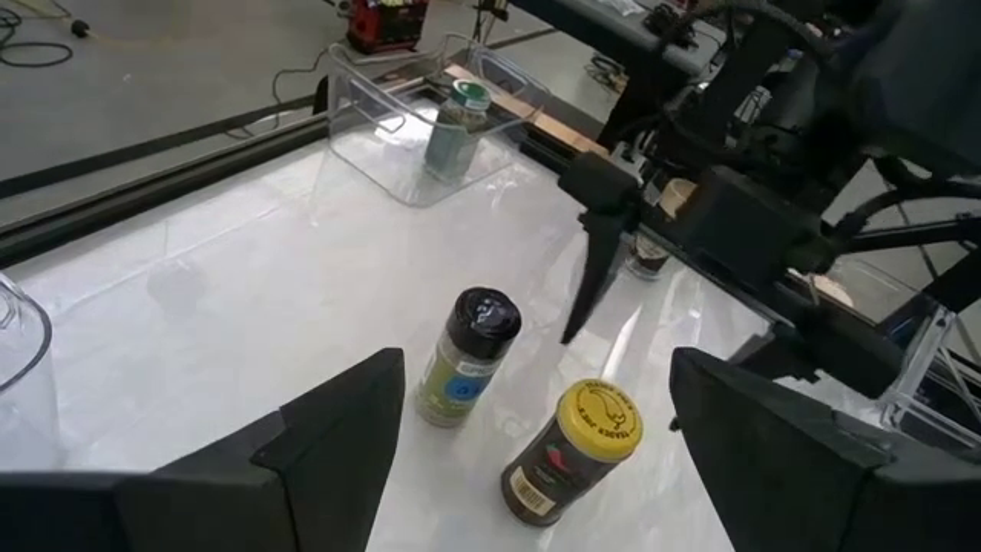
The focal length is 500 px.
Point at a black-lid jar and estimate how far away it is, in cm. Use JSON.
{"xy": [472, 353], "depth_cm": 30.8}
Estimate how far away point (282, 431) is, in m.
0.067
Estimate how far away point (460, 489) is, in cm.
33.6
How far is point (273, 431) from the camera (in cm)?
6.7
